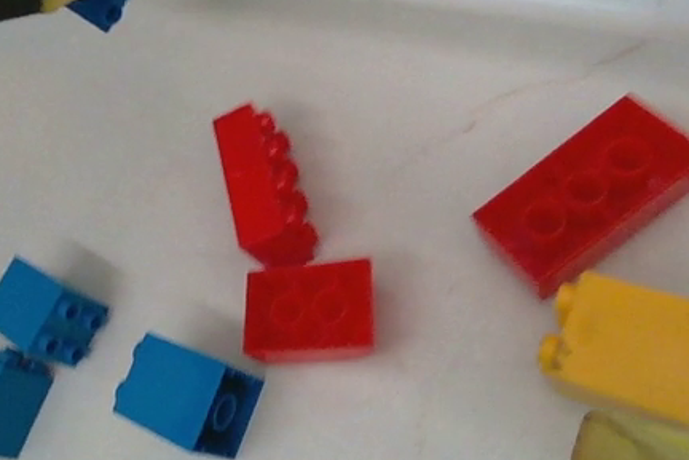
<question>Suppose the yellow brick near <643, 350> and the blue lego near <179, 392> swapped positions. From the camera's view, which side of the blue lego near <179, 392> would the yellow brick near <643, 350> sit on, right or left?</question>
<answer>Left.</answer>
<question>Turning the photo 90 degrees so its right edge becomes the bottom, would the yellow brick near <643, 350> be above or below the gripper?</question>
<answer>Below.</answer>
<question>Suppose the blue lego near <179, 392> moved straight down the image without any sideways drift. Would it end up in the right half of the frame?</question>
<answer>No.</answer>
